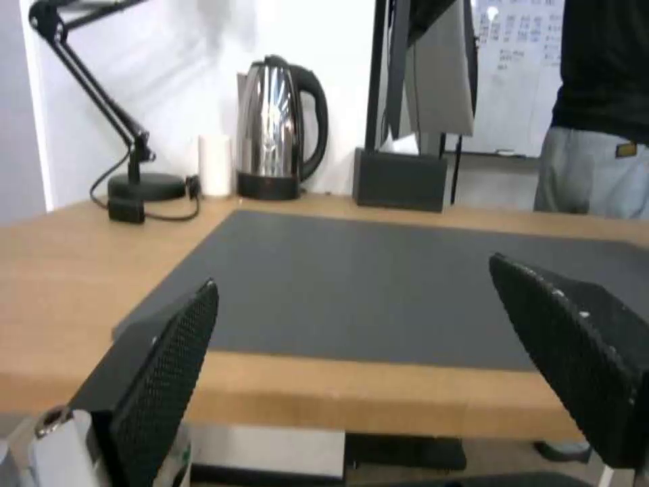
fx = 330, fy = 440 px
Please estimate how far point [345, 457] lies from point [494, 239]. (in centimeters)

Around 77.5 centimeters.

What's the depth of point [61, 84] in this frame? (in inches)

Around 31.6 inches.

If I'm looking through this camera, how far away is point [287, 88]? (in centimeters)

Around 70.0 centimeters.

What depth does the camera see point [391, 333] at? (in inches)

Around 10.8 inches.

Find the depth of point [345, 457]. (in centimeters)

Around 109.1 centimeters.

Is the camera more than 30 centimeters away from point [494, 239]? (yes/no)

Yes.

